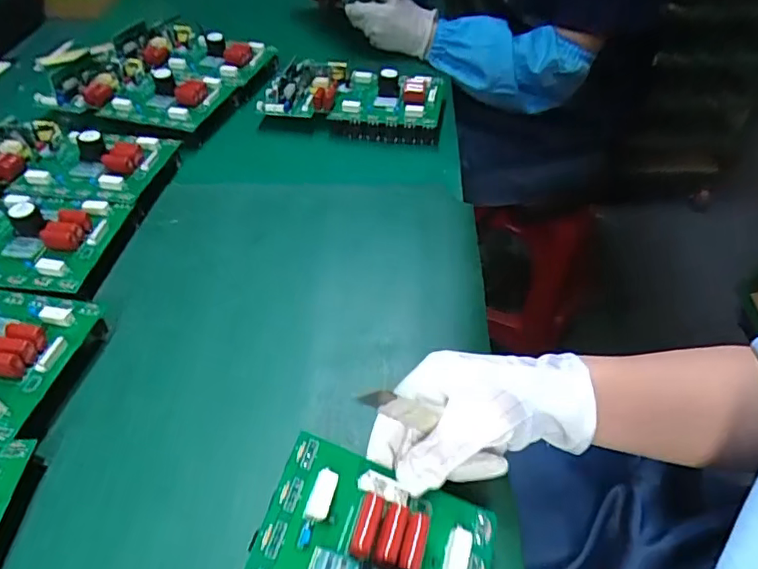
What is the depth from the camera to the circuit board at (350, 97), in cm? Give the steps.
Edge pixels: (265, 88), (444, 110)
Real size parallel to the image plane: about 23.1 cm
Apparent size = sqrt((444 - 265)^2 + (110 - 88)^2) = 180 px
Focal length: about 530 px
Distance from the camera = focal length * real size / apparent size = 530 * 23.1 / 180 = 68.0 cm
